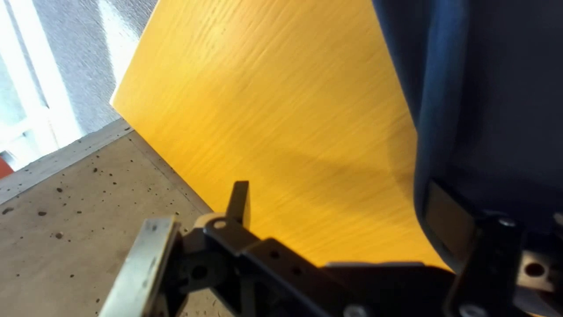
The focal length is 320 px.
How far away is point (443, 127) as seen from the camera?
156 millimetres

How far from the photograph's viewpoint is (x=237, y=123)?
0.773 feet

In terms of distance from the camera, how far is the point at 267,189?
25.5 cm

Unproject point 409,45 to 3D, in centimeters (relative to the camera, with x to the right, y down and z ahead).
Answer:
(6.1, -5.4, 15.4)

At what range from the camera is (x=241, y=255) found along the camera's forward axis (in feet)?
0.316

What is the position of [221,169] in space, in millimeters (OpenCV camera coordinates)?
(-50, 9, 266)

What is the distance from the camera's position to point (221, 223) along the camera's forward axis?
118 mm

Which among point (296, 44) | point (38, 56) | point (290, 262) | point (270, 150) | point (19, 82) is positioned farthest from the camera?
point (19, 82)

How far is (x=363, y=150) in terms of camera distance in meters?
0.203

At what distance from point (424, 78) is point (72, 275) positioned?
0.247 m

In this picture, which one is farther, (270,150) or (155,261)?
(270,150)

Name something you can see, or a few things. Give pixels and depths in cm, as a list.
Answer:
- cloth (506,110): 15.4 cm

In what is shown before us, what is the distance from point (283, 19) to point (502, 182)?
0.479ft

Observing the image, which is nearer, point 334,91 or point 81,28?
point 334,91

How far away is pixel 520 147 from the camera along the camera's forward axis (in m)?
0.158

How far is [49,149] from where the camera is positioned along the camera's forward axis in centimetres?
180.6

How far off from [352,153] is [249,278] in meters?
0.130

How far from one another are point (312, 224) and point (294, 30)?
14.3 cm
